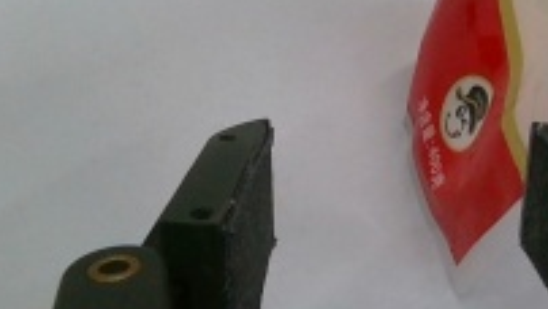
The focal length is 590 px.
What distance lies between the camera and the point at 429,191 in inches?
7.14

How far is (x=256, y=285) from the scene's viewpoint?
94 mm

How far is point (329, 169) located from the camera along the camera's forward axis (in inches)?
7.72

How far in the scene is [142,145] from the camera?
7.60 inches

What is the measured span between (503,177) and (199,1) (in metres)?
0.135

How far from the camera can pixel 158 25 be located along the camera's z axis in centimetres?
21.9

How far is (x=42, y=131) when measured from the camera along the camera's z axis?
192 mm

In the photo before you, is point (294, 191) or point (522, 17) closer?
point (522, 17)

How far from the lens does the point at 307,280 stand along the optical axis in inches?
6.89

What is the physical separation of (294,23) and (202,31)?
0.115 feet

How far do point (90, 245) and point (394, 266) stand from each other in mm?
90

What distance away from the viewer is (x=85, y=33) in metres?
0.213

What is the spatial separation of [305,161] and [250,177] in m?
0.107

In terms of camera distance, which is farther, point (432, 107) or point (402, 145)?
point (402, 145)

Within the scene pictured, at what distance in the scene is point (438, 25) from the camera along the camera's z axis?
0.610 ft

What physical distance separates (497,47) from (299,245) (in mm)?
82

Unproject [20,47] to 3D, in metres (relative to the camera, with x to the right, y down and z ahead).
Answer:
(-0.083, -0.036, 0.207)

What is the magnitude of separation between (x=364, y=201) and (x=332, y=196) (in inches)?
0.43

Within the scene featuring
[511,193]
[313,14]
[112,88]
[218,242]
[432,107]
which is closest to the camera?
[218,242]

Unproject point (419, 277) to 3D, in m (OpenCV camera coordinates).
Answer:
(0.046, 0.039, 0.179)

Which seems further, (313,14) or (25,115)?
(313,14)

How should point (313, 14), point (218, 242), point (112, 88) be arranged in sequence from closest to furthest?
point (218, 242)
point (112, 88)
point (313, 14)

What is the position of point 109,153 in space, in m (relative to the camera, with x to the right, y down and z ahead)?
(-0.050, 0.000, 0.190)
